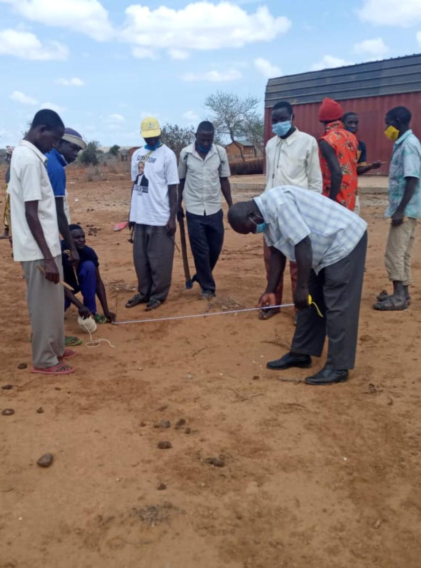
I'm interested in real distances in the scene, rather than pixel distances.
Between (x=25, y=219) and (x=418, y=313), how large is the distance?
382 centimetres

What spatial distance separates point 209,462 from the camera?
3.02 m

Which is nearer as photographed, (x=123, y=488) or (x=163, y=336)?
(x=123, y=488)

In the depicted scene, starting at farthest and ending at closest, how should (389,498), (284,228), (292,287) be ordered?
1. (292,287)
2. (284,228)
3. (389,498)

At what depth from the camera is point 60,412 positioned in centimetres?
363

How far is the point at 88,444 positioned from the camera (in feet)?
10.6

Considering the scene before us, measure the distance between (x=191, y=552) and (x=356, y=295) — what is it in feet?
6.97

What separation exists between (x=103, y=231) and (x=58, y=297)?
22.4ft

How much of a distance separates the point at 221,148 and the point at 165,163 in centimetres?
68

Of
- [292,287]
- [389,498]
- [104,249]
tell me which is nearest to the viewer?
[389,498]

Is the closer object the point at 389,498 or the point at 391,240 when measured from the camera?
the point at 389,498

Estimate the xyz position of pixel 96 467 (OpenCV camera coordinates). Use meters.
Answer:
(-0.61, 0.98, 3.00)

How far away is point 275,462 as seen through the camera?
306 centimetres

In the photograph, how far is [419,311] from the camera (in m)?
5.64

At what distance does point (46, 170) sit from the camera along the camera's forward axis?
4242 millimetres

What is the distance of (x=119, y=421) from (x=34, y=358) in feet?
3.56

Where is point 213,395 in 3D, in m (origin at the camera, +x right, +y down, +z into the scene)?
(0.02, 0.77, 3.88)

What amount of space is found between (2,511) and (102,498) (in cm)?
47

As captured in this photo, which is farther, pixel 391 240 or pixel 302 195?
pixel 391 240

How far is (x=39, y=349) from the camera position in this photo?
4.20 meters

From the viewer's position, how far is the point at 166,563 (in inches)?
92.3

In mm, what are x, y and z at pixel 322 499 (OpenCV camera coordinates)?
(547, 1054, 2752)

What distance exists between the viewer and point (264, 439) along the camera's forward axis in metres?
3.29
